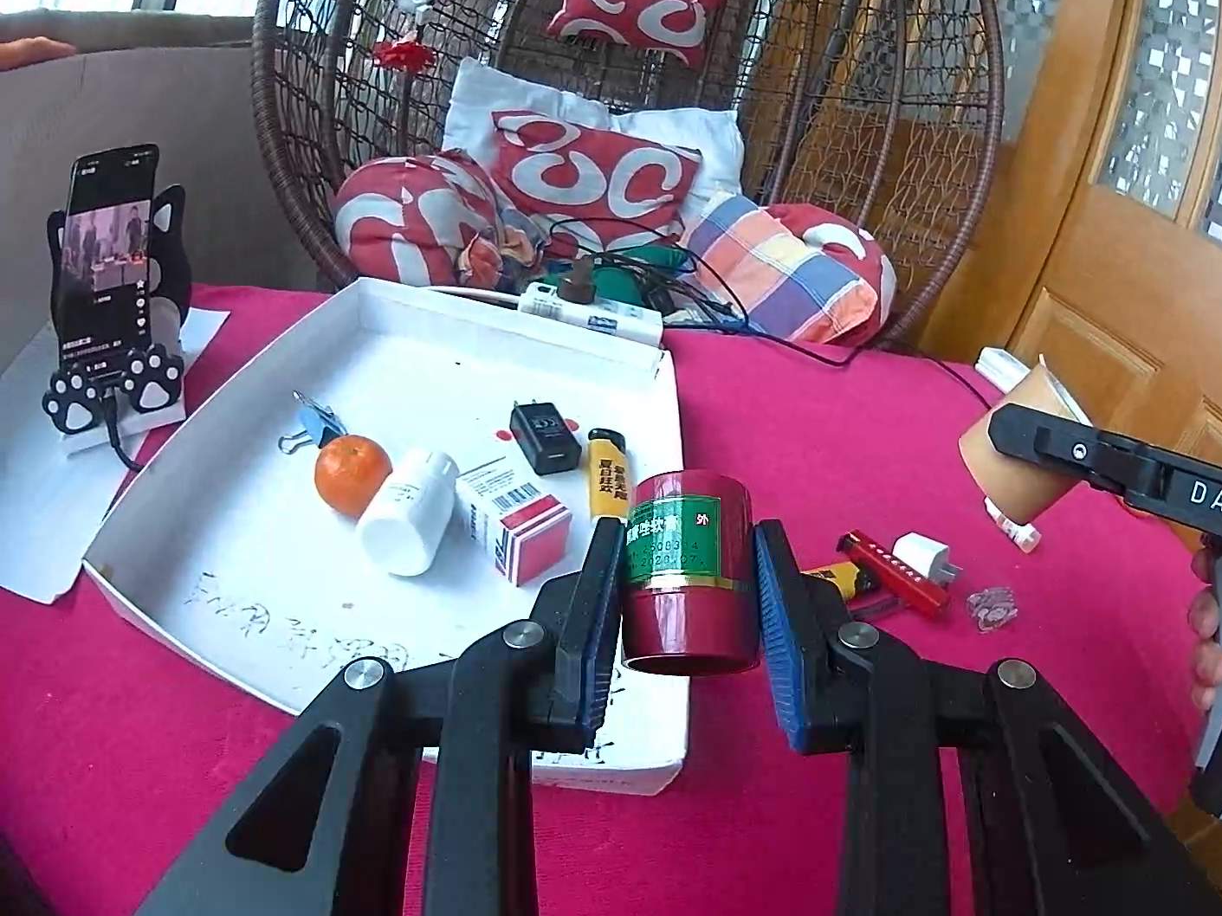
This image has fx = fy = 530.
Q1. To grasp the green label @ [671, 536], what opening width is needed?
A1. 0.8 inches.

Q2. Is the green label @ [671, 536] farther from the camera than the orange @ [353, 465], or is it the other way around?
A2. The orange.

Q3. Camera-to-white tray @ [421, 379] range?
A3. 13.1 inches.

